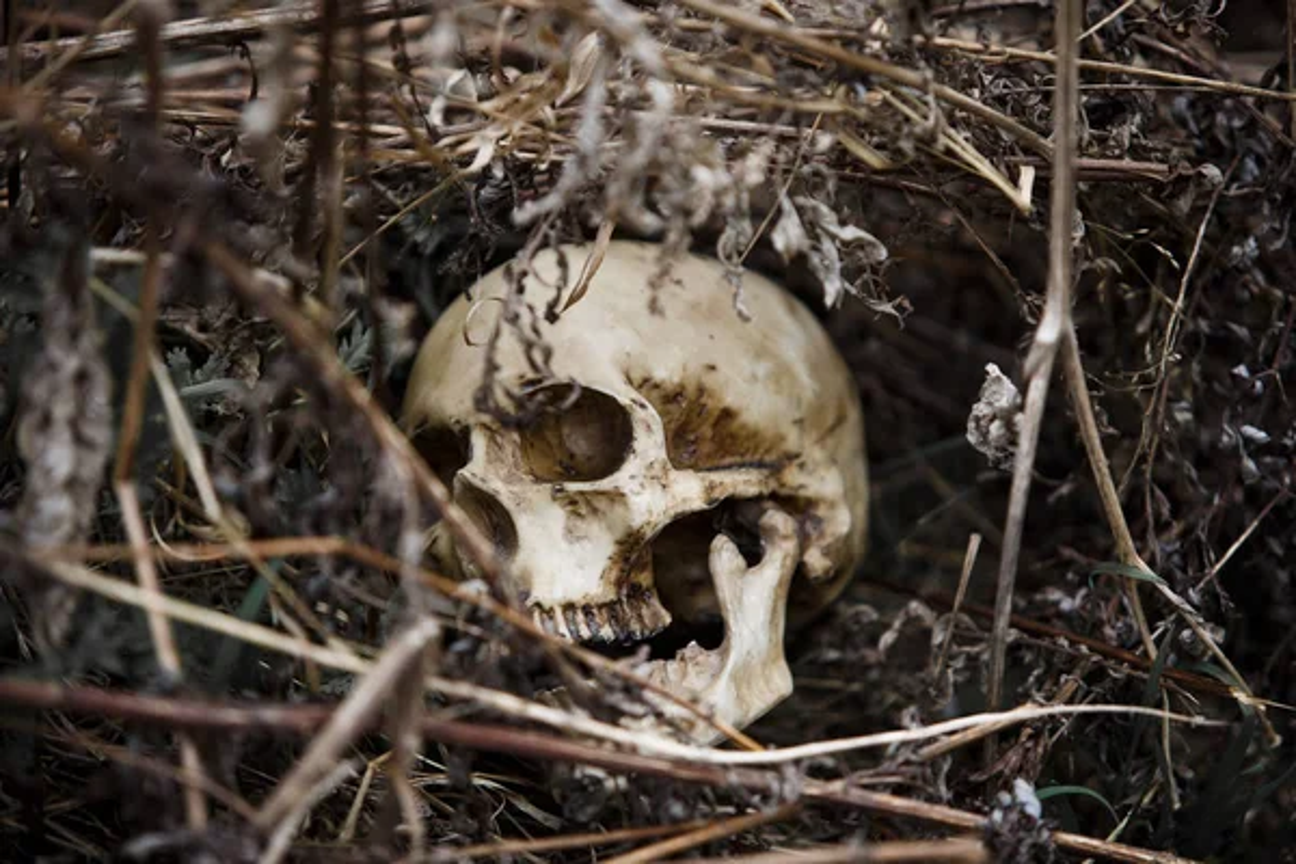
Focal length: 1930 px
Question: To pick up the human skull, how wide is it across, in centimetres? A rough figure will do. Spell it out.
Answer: sixteen centimetres

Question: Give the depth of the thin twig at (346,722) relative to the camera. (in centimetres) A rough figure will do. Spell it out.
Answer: fifty-five centimetres

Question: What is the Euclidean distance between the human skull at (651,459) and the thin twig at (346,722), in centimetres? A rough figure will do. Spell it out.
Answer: twenty-two centimetres

